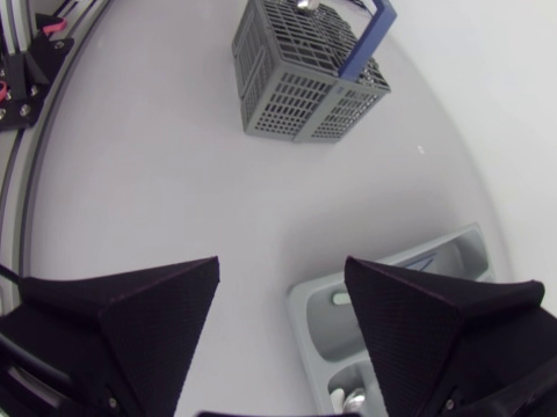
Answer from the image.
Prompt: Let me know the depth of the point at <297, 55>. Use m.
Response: It's 0.221 m away.

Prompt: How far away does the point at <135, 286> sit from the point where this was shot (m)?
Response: Maybe 0.059 m.

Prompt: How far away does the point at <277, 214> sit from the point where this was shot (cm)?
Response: Estimated at 28.5 cm.

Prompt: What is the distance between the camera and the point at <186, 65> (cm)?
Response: 32.5 cm.

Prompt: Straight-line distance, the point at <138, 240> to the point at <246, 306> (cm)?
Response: Close to 11.7 cm.

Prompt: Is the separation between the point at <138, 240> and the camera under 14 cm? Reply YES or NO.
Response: NO

